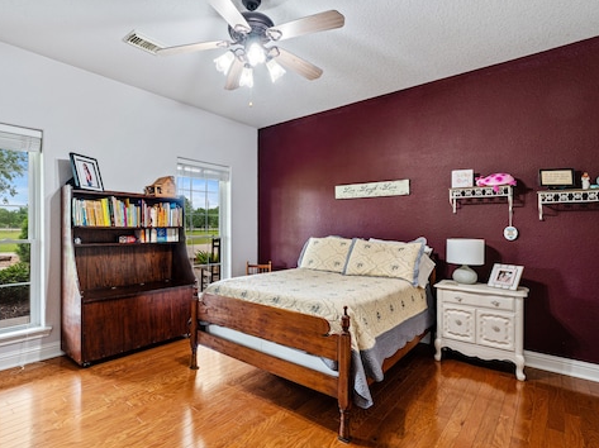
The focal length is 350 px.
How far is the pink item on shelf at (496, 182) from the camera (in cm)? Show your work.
Opposite edges: (475, 184), (516, 180)
True span ≈ 37.4 cm
Span in pixels = sqrt((516 - 475)^2 + (184 - 180)^2) = 41 px
Distance = focal length * true span / span in pixels = 350 * 37.4 / 41 = 319.3 cm
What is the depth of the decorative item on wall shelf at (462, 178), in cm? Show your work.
Opposite edges: (450, 178), (474, 178)
True span ≈ 23.3 cm
Span in pixels = 474 - 450 = 24 px
Distance = focal length * true span / span in pixels = 350 * 23.3 / 24 = 339.8 cm
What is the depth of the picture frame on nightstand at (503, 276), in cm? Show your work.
Opposite edges: (490, 274), (520, 279)
True span ≈ 26.5 cm
Span in pixels = sqrt((520 - 490)^2 + (279 - 274)^2) = 30 px
Distance = focal length * true span / span in pixels = 350 * 26.5 / 30 = 309.2 cm
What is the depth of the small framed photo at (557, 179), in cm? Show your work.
Opposite edges: (538, 179), (575, 178)
True span ≈ 29.6 cm
Span in pixels = sqrt((575 - 538)^2 + (179 - 178)^2) = 37 px
Distance = focal length * true span / span in pixels = 350 * 29.6 / 37 = 280.0 cm
